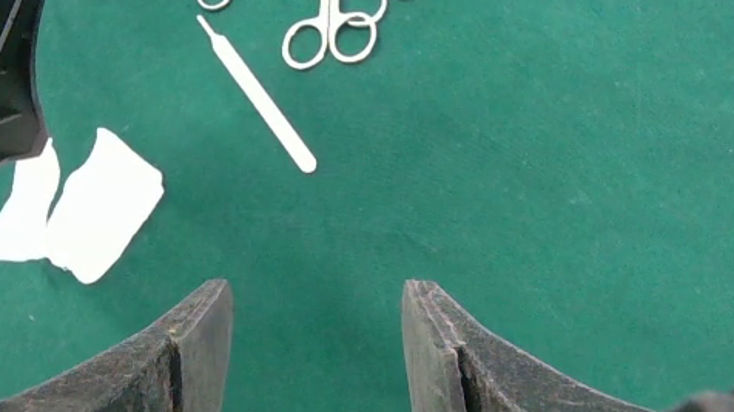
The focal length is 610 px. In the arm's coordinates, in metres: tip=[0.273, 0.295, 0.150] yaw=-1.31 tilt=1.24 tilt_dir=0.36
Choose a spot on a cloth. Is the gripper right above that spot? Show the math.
Cloth: at (582, 133)
Where the gripper would land: (407, 355)
Offset right in the image ≈ 0.086 m
Offset up in the image ≈ 0.093 m
Image right, in the arm's axes = (cos(yaw), sin(yaw)) = (cos(-1.31), sin(-1.31)) = (0.258, -0.966)
Image up, in the arm's axes = (-sin(yaw), cos(yaw)) = (0.966, 0.258)
Move = offset right × image right + offset up × image up = 0.086 × (0.258, -0.966) + 0.093 × (0.966, 0.258) = (0.112, -0.059) m
Target = tip + move = (0.273, 0.295) + (0.112, -0.059) = (0.385, 0.236) m
Distance to move = √(0.112² + (-0.059)²) = 0.127 m
Lined up (within 0.02 m)? 0.127 ≥ 0.02, so no
